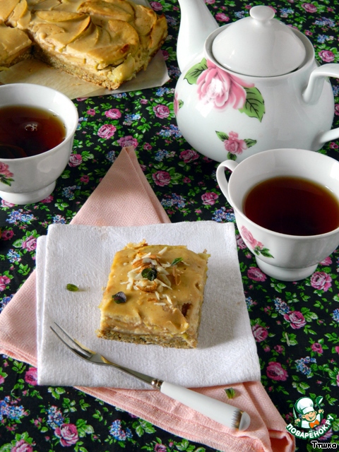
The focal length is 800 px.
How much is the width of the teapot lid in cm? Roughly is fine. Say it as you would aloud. eight centimetres
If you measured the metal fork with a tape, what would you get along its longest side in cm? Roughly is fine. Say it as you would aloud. sixteen centimetres
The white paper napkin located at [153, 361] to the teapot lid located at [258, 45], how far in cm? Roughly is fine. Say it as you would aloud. twenty-eight centimetres
